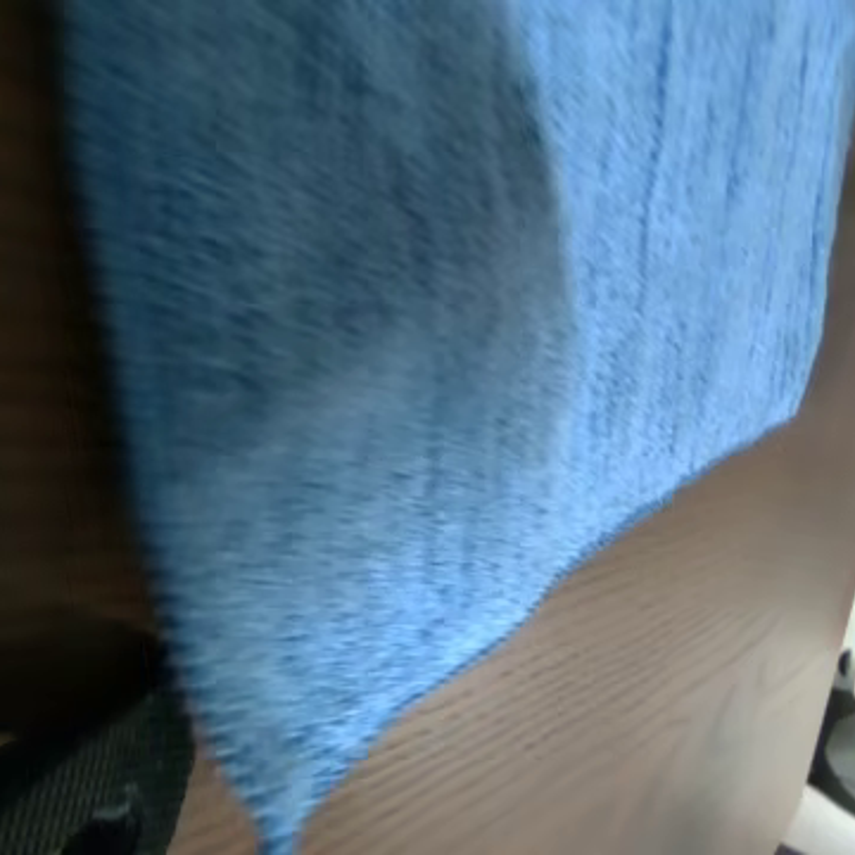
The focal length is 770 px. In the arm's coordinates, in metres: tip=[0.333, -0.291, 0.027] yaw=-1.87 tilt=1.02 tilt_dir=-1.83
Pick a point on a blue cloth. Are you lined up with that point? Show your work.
Blue cloth: at (459, 212)
Where the gripper would land if it went straight down: (319, 609)
Gap right in the image ≈ 0.037 m
Gap up in the image ≈ 0.052 m
Image right, in the arm's axes = (cos(yaw), sin(yaw)) = (cos(-1.87), sin(-1.87)) = (-0.295, -0.956)
Image up, in the arm's axes = (-sin(yaw), cos(yaw)) = (0.956, -0.295)
Move = gap right × image right + gap up × image up = 0.037 × (-0.295, -0.956) + 0.052 × (0.956, -0.295) = (0.039, -0.051) m
New position = tip + move = (0.333, -0.291) + (0.039, -0.051) = (0.372, -0.342) m
Length of the move = √(0.039² + (-0.051)²) = 0.064 m
Lined up (within 0.02 m)? 0.064 ≥ 0.02, so no
